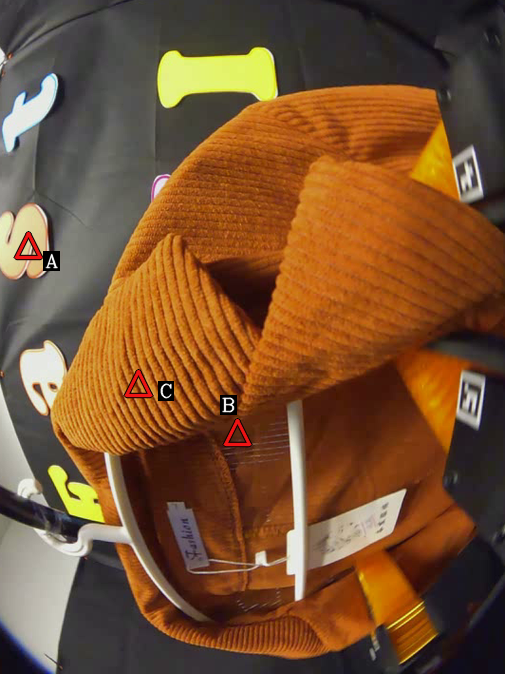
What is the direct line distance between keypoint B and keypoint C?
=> It comes to 2.8 in.
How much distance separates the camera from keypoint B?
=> About 5.6 in.
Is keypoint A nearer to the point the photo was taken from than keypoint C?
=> no
